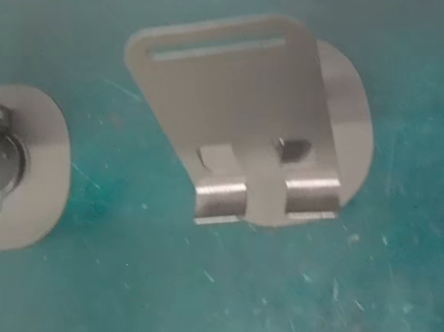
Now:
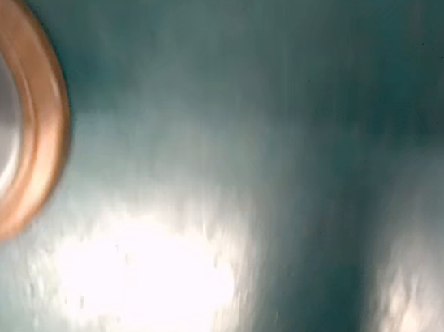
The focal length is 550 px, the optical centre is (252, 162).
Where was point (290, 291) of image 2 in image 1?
out of view
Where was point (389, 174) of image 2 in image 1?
out of view
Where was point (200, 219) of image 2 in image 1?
out of view
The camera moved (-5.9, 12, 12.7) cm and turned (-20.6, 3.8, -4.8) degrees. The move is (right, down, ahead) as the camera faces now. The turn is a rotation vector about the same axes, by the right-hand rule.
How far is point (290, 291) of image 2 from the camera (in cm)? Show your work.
Match in image 1: out of view, so can't triangulate
Depth by eye ≈ 18.2 cm
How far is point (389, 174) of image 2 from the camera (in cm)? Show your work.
Match in image 1: out of view, so can't triangulate
Depth by eye ≈ 16.8 cm
